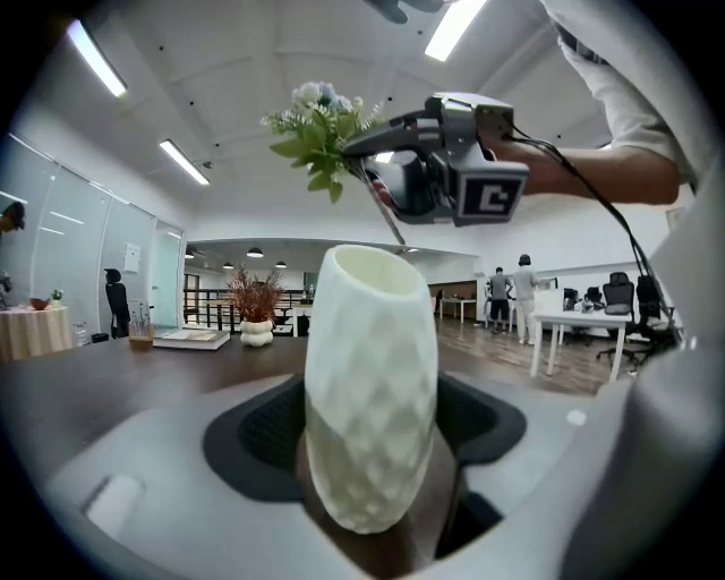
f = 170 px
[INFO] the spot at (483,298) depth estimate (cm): 455
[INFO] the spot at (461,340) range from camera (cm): 309
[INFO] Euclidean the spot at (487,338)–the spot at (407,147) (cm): 406
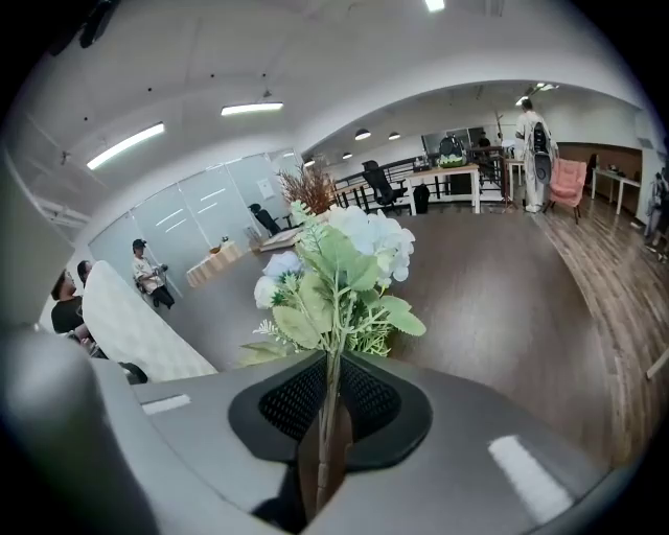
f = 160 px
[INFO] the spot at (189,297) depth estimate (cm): 58
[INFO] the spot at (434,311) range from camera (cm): 17
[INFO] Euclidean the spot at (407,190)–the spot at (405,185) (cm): 10
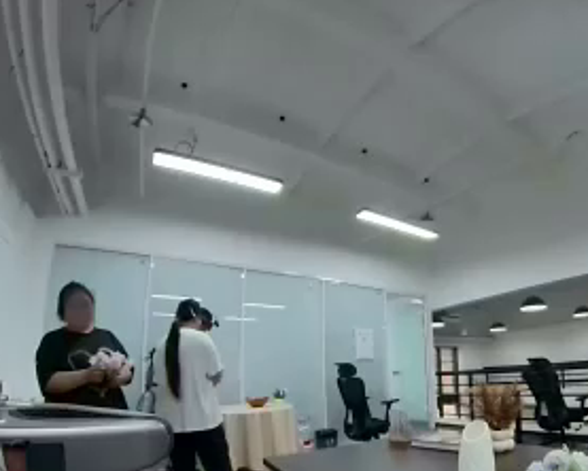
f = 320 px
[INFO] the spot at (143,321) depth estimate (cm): 344
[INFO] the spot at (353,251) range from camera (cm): 483
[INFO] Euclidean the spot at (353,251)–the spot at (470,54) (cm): 307
